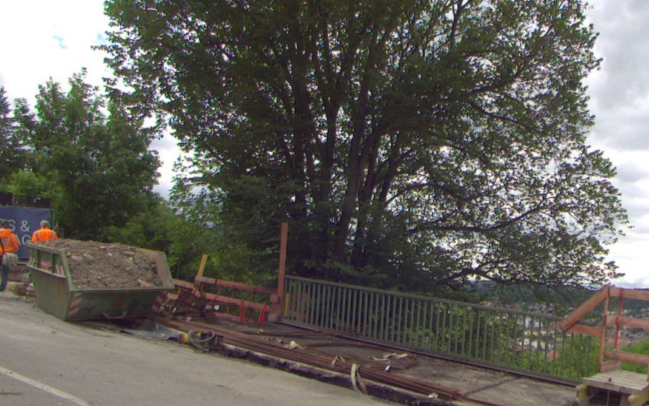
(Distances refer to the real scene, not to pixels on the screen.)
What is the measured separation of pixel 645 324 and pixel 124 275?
9.53 m

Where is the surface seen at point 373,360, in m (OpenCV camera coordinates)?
(0.83, 2.54, 9.84)

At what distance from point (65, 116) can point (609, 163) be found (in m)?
22.7

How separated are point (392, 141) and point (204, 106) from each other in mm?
6011

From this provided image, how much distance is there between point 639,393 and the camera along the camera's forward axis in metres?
7.34

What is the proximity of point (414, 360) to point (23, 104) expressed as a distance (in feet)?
76.9

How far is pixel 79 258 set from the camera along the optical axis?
39.1 ft

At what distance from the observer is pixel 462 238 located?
17128 mm

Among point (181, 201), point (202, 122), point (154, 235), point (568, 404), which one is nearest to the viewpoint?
point (568, 404)

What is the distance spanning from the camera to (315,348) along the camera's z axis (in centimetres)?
1062

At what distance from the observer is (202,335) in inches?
399

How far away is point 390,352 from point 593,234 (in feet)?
28.8

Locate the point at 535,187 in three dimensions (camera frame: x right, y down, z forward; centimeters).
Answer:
(562, -42, 1543)

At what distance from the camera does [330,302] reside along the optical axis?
488 inches

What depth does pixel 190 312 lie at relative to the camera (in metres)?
12.3

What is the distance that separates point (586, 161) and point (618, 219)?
7.20 feet

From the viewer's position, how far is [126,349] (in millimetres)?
9415

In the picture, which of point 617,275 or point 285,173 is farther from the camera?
point 617,275

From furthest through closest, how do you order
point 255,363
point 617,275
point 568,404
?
point 617,275 > point 255,363 > point 568,404

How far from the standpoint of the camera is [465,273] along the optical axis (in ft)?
55.1

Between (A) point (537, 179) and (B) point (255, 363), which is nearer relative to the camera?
(B) point (255, 363)

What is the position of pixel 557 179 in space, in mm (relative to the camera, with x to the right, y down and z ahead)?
(6472, -684, 16097)
